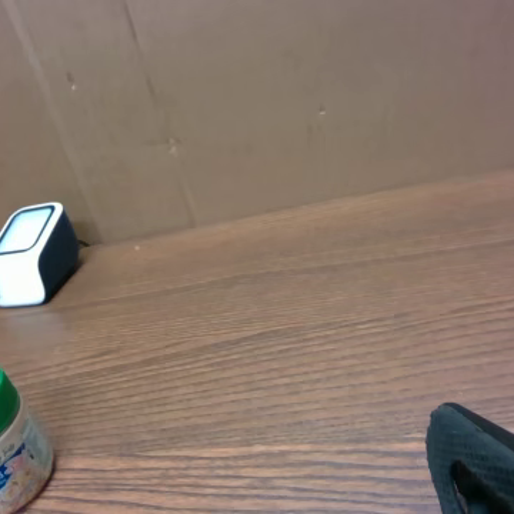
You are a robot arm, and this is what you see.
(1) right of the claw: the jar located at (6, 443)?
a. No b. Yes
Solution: a. No
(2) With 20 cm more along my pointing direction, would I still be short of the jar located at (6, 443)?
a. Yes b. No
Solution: b. No
